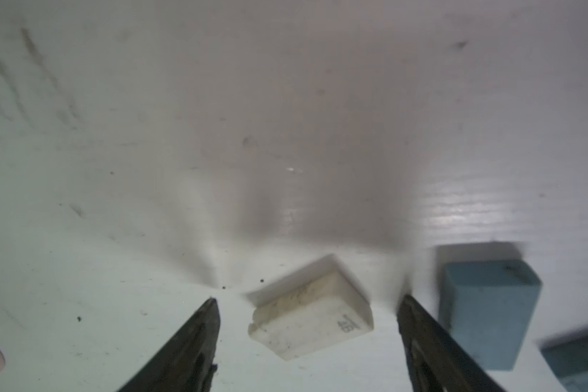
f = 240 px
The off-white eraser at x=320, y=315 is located 0.6 cm from the end effector's fingertips.
